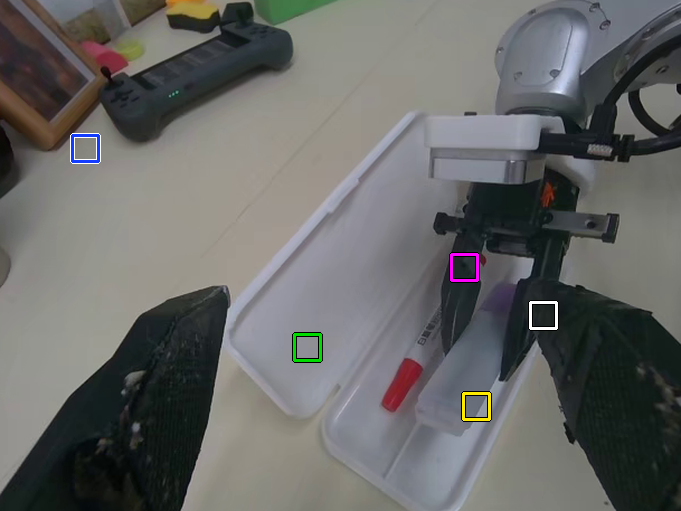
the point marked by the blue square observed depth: 18.3 inches.
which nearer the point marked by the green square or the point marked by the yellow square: The point marked by the yellow square.
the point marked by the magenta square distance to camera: 9.7 inches.
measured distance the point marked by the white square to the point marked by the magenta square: 6.1 inches.
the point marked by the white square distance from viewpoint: 3.7 inches.
